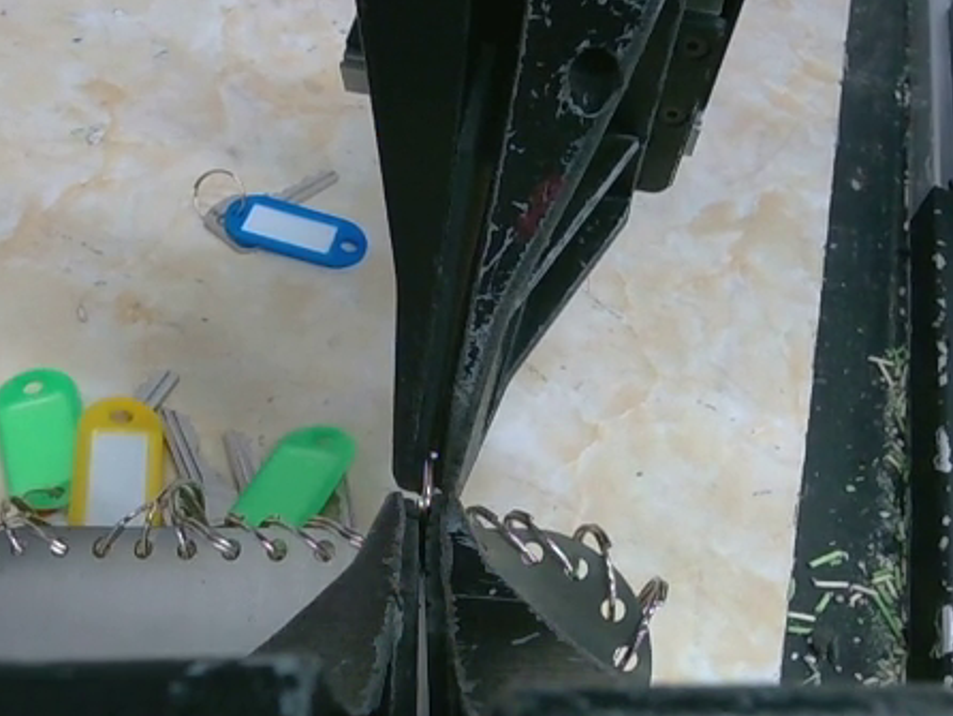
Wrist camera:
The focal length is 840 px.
Question: If the image were spun half a turn in its own plane, would the yellow tag seen at x=118, y=454 lie to the right or left of the blue tag seen at x=266, y=223?
Answer: Right

Question: Which word wrongly describes where the green tag seen at x=37, y=405 is relative to the blue tag seen at x=266, y=223, left or right?
Answer: Right

